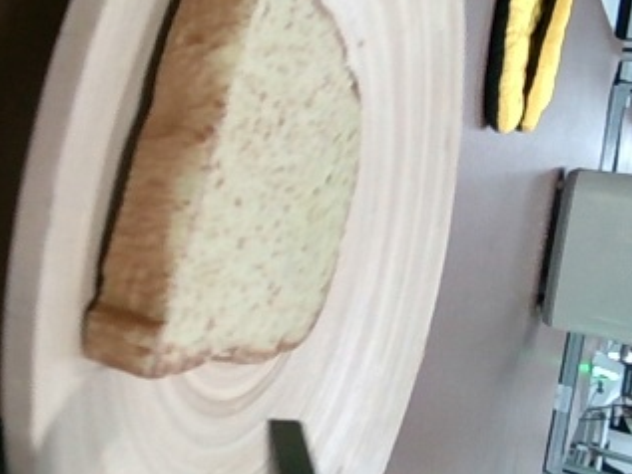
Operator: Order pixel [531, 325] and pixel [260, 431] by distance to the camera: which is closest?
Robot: pixel [260, 431]
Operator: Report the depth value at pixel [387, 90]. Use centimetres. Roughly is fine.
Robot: 33
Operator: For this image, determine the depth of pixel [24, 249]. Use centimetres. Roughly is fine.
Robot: 13
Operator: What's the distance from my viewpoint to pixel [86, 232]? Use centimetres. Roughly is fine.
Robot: 14
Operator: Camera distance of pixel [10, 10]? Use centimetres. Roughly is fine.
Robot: 17
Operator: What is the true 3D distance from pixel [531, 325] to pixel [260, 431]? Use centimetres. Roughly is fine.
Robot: 100
